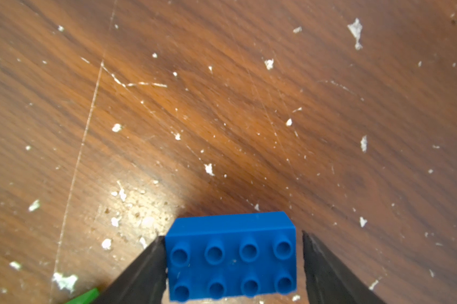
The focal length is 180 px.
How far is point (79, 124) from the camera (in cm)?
10.0
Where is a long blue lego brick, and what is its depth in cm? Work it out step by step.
Location: (231, 254)
Edges: (167, 260), (295, 252)
Size in the image = sqrt((295 - 167)**2 + (260 - 252)**2) = 128 px
Real size ~ 5.8 cm
Distance = focal length * real size / size in the image = 180 * 5.8 / 128 = 8.2 cm
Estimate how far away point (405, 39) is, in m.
0.106
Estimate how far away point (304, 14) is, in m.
0.103
